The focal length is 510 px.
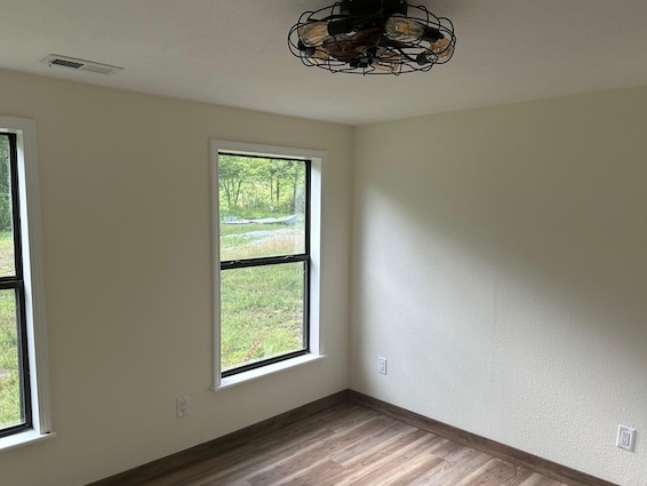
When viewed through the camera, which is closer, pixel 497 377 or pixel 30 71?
pixel 30 71

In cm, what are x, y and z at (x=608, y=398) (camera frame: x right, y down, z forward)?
(152, 83, 272)

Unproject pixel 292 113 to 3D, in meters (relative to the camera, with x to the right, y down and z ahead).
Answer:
(-0.20, -0.83, 3.33)

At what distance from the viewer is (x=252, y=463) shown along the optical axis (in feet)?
10.1

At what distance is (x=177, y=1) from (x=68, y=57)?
0.83m

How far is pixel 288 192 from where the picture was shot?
11.9ft

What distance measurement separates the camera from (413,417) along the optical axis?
3.62m

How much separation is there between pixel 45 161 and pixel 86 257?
1.62 ft

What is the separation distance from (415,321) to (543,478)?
120 cm

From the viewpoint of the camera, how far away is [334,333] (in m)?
3.90

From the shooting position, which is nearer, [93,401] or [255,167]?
[93,401]

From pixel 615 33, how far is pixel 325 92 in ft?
4.45

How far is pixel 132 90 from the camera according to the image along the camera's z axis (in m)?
2.66

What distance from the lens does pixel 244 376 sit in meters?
3.35

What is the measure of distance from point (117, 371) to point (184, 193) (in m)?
1.04

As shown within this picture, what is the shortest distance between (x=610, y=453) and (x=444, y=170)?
6.15 ft

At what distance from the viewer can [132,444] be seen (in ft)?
9.29

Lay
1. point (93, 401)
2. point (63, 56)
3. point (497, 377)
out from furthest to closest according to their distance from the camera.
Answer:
point (497, 377)
point (93, 401)
point (63, 56)

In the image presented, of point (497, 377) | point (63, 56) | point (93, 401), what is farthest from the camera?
point (497, 377)

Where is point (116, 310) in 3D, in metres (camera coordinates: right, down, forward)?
(-1.10, 0.36, 2.71)

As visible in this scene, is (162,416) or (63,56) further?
(162,416)

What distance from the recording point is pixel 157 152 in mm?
2800

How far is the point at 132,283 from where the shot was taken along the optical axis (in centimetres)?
276
